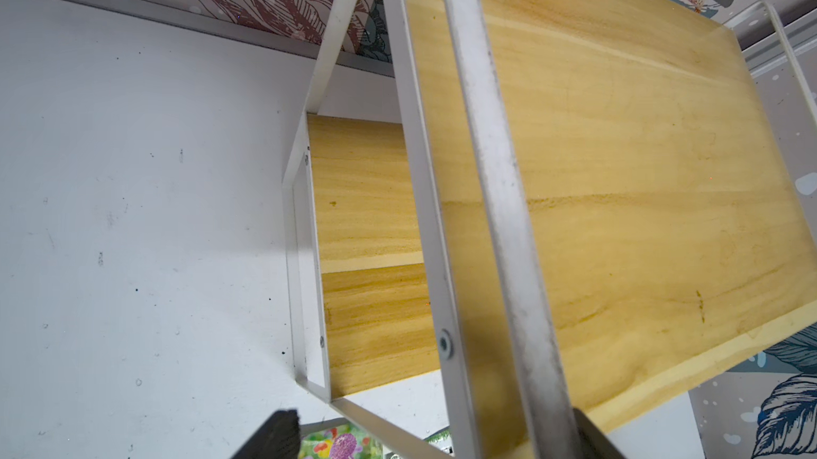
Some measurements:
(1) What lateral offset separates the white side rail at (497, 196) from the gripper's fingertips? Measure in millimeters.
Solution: 16 right
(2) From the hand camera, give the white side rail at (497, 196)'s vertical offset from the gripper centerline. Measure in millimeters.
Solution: 56 up
